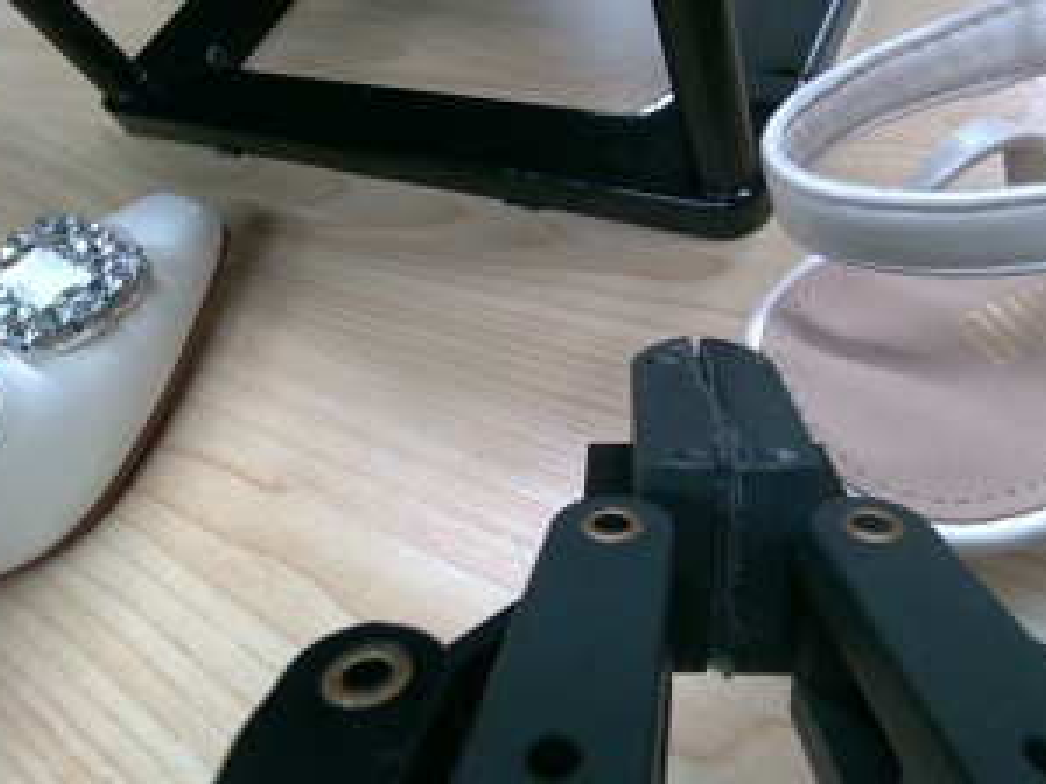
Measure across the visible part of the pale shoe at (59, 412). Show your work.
Physical size ≈ 9.2 cm
Edges: (59, 218), (59, 551)
Apparent size = 551 − 218 = 333 px
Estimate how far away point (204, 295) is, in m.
0.22
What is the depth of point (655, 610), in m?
0.06
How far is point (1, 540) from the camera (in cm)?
18.6
